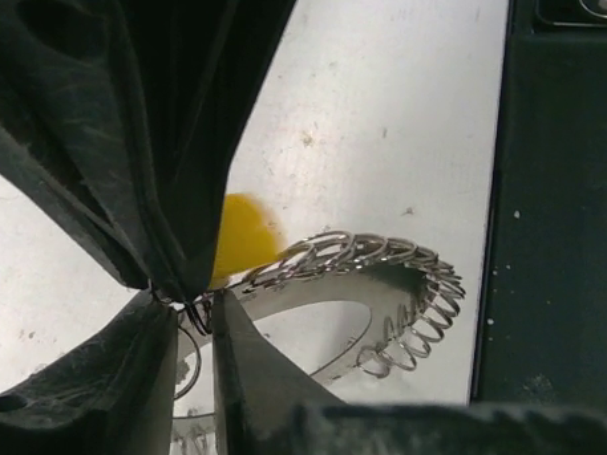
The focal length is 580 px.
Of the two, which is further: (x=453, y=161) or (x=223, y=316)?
(x=453, y=161)

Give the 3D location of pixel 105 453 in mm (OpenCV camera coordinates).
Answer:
(-23, 26, 64)

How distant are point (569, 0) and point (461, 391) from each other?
23.1cm

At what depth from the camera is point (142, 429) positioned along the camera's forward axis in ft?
0.302

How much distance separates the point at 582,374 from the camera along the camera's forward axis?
0.885 feet

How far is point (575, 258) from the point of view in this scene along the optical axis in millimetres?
292

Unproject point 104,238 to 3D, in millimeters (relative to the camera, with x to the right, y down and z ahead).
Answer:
(-36, 2, 100)

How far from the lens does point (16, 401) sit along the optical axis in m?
0.070

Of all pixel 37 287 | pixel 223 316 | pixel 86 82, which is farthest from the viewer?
pixel 37 287

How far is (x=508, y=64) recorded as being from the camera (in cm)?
34.4

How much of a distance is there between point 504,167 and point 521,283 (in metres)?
0.063

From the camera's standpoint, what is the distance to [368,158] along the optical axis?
12.83 inches

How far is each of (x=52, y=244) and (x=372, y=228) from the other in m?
0.182

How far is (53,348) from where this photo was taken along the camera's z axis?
0.958ft

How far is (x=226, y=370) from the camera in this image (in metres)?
0.090

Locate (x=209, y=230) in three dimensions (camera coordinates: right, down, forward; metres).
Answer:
(-0.019, 0.001, 0.110)

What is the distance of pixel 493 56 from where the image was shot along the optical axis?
347 millimetres

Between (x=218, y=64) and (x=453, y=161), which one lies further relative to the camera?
(x=453, y=161)

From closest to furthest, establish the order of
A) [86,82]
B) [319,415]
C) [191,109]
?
1. [319,415]
2. [86,82]
3. [191,109]

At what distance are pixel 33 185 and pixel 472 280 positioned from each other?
9.59 inches

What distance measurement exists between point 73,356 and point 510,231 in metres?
0.252

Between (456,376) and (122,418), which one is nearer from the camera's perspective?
(122,418)
